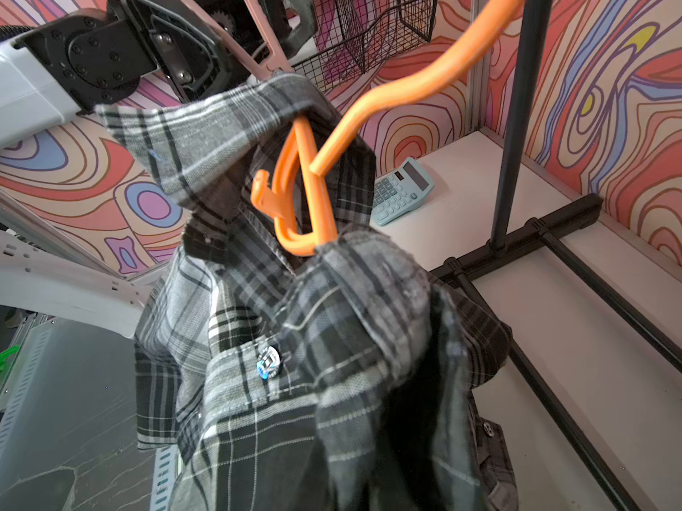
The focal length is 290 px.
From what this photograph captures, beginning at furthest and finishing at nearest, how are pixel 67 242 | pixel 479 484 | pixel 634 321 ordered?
pixel 67 242 > pixel 634 321 > pixel 479 484

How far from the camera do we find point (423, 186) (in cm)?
61.1

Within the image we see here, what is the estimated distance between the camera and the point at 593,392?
0.35m

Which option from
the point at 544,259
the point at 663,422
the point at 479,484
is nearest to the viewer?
the point at 479,484

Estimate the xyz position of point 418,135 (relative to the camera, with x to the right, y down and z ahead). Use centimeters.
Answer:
(20.5, -29.6, 74.3)

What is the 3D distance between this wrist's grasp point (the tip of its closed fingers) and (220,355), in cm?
7.2

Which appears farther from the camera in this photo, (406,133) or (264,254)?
(406,133)

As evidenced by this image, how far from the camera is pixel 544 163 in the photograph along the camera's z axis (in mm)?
606

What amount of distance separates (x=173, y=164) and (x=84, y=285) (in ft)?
1.15

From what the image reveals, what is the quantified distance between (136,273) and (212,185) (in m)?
0.81

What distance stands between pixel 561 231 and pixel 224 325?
0.56 metres

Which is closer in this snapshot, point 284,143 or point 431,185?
point 284,143

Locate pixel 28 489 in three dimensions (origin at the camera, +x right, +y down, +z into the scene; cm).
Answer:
(-52.5, 36.8, 50.8)

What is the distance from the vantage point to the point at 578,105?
0.49 metres

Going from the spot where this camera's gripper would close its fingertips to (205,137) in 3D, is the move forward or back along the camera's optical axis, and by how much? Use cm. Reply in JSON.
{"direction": "forward", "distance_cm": 3.3}

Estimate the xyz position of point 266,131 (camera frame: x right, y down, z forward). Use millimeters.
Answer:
(-34, -54, 134)

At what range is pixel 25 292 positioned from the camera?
0.34 m

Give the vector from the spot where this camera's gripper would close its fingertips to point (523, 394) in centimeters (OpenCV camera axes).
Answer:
(23.8, 12.4, 28.0)

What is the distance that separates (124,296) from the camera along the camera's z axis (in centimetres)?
40.8

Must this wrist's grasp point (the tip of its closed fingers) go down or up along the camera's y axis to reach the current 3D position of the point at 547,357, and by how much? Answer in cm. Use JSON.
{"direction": "down", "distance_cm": 8.3}

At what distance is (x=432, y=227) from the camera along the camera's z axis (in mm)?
583

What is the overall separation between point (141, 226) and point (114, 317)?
365 millimetres

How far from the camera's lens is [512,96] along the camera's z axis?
12.04 inches

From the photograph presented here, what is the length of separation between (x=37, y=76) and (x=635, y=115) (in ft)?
2.36

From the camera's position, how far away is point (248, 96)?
0.13 meters

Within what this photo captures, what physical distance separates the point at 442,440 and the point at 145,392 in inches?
9.51
